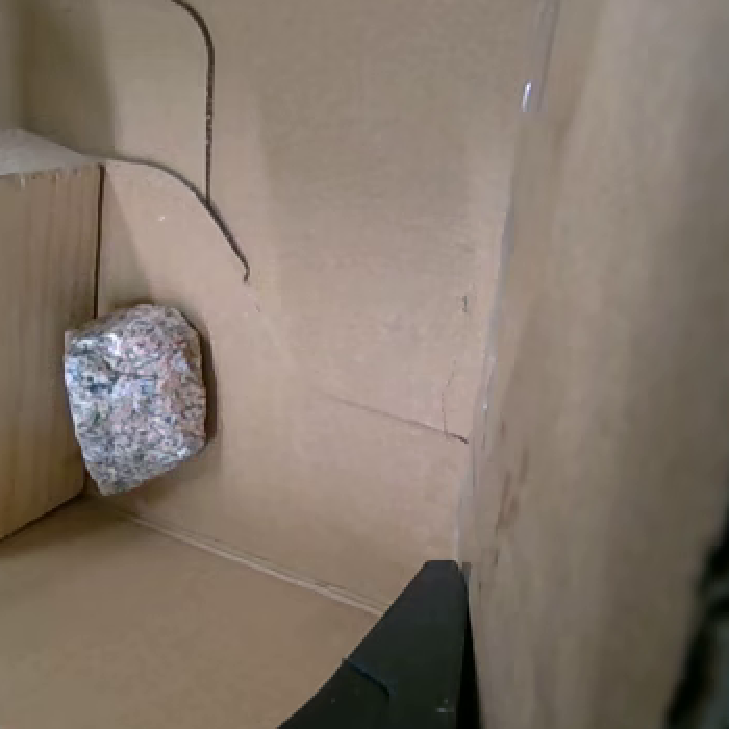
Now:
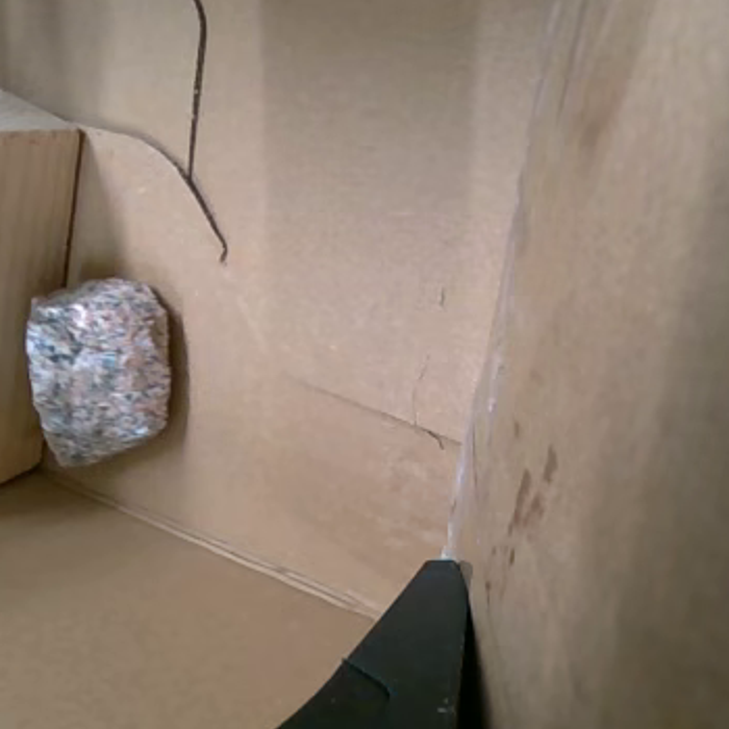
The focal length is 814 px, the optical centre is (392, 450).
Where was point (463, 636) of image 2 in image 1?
on the gripper
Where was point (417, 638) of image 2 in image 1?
on the gripper
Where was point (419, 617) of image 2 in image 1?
on the gripper
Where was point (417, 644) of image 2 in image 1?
on the gripper
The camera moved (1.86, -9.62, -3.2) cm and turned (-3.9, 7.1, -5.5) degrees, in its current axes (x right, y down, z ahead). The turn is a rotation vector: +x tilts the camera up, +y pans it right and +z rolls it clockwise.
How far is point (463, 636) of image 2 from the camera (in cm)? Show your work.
Same point in image 1: it moves with the camera, so can't triangulate
Depth ≈ 8.2 cm
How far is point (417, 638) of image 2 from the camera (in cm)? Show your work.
Same point in image 1: it moves with the camera, so can't triangulate
Depth ≈ 8.0 cm
